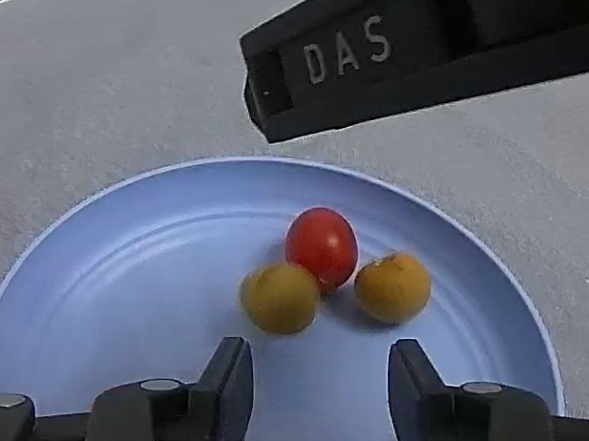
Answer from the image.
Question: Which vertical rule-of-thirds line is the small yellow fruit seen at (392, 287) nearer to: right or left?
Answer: right

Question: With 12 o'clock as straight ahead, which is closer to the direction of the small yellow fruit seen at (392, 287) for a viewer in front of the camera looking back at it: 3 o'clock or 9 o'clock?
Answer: 9 o'clock

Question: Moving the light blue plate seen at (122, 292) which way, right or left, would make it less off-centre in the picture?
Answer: right

